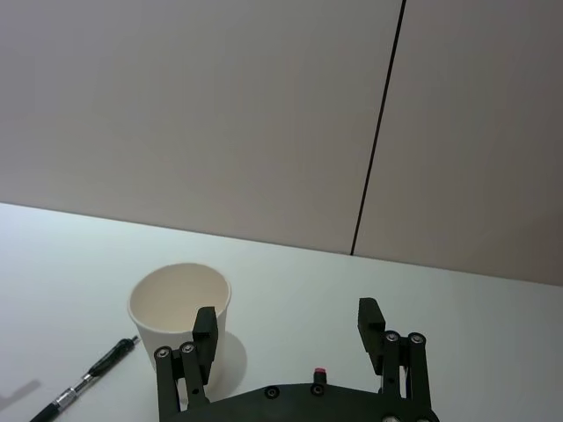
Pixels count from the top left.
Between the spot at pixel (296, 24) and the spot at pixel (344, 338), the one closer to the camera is the spot at pixel (296, 24).
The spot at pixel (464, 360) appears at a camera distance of 45.1cm.
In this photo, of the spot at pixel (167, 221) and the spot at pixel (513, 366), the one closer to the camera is the spot at pixel (513, 366).
